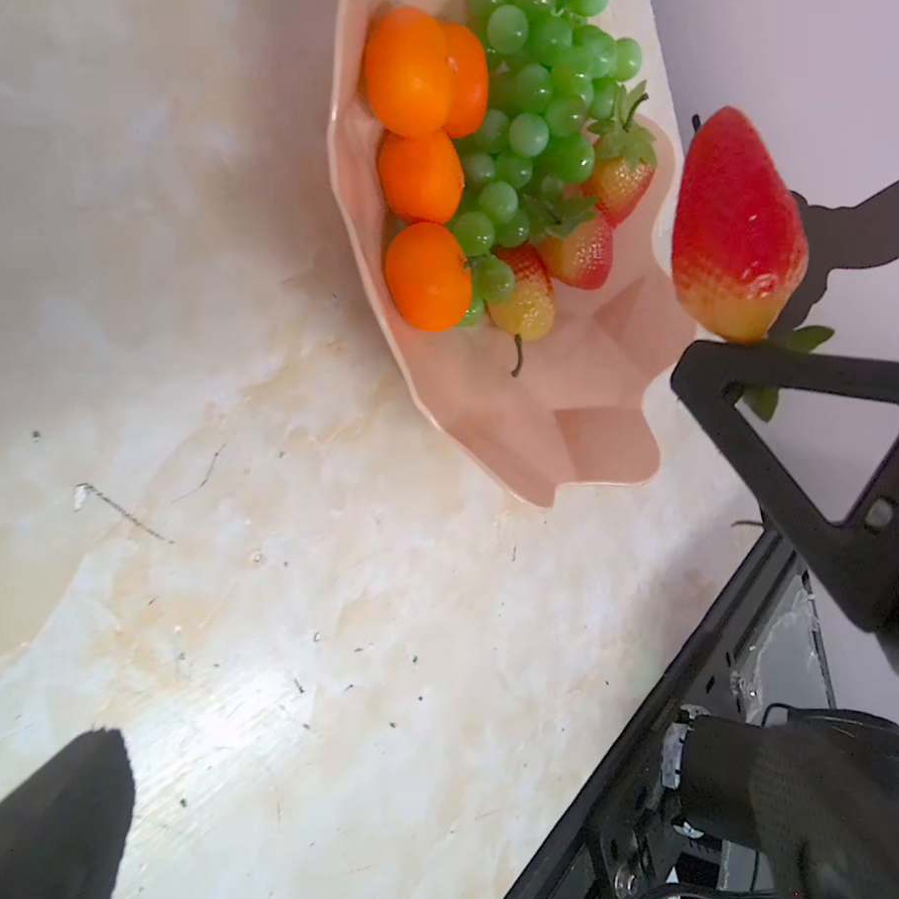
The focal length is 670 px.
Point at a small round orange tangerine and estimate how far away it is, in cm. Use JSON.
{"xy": [423, 181], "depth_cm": 27.7}
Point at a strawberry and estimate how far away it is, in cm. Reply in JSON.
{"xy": [741, 255], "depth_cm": 17.7}
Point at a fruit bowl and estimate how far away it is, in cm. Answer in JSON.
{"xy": [556, 429], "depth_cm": 32.5}
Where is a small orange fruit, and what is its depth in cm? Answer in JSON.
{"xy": [403, 65], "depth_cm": 24.3}
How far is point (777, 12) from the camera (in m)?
0.571
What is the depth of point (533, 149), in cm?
30.3
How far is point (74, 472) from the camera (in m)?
0.201
